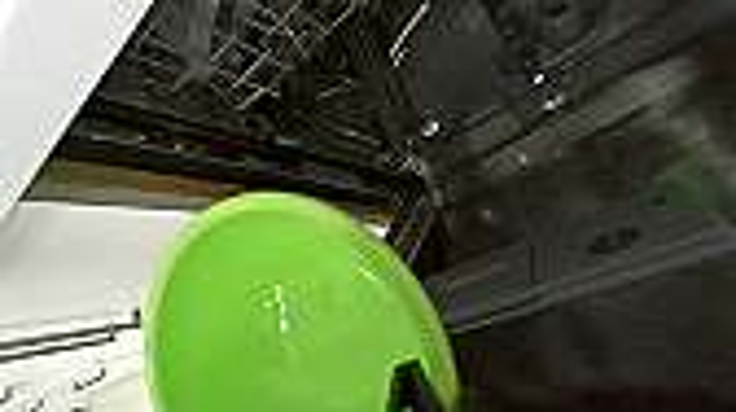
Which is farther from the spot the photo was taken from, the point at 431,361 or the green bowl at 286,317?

Looks like the green bowl at 286,317.

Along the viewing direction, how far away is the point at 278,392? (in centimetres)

Close to 17 centimetres.

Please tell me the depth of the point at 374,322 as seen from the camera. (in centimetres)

It's roughly 16 centimetres from the lens.

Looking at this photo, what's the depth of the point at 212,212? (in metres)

0.15 metres or so.

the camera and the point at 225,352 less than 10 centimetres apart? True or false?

false

